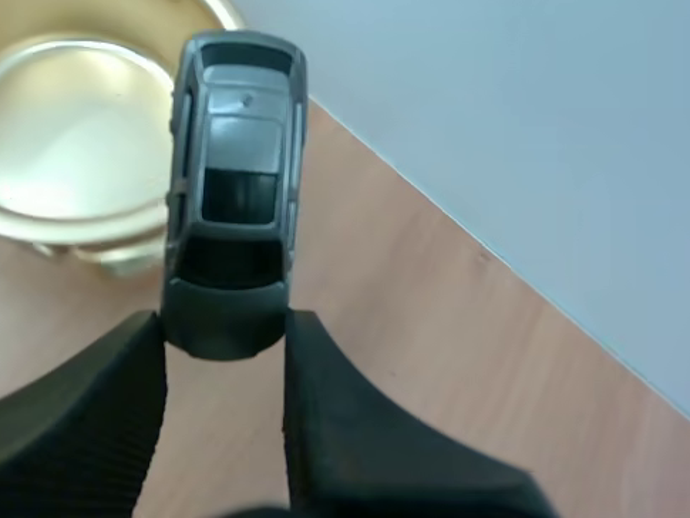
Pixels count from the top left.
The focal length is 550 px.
> What length does the small dark grey toy car have?
6.6 centimeters
> I'm about to grab the small dark grey toy car. How wide is it?
2.5 centimeters
